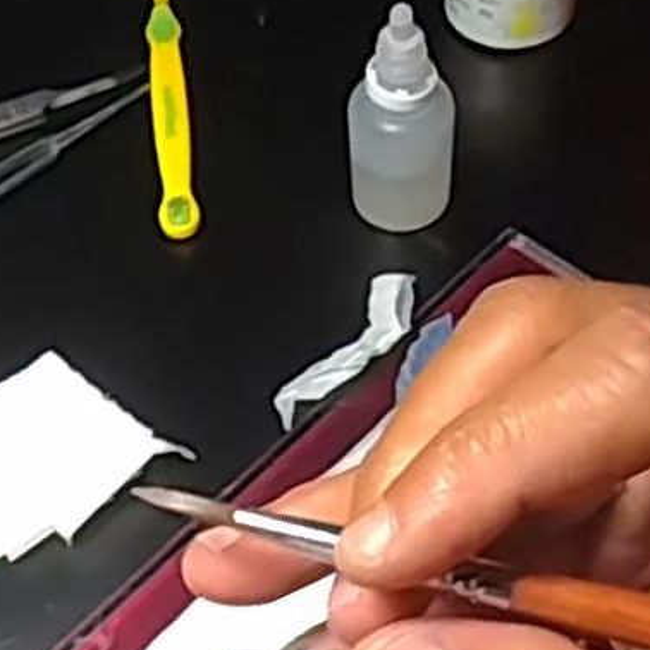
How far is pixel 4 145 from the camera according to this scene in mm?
409

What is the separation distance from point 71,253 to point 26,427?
70 mm

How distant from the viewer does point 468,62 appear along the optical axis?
0.438 meters

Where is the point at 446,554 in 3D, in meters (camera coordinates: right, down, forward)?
(0.015, 0.029, 0.156)

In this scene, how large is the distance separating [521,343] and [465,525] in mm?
35

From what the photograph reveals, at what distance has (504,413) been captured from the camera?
15.6cm

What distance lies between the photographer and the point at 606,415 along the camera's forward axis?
15.2 centimetres

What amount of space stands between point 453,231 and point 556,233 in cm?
3.9

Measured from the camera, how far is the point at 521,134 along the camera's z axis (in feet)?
1.457

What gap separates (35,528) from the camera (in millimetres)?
326

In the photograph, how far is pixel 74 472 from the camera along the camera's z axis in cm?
33.7

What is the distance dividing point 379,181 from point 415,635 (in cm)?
22.9

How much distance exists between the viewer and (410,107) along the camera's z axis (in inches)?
13.69

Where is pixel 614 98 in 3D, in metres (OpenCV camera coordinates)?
(0.110, -0.086, 0.476)

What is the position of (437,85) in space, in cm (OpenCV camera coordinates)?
(3.2, -6.9, 35.7)

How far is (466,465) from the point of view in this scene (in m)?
0.155
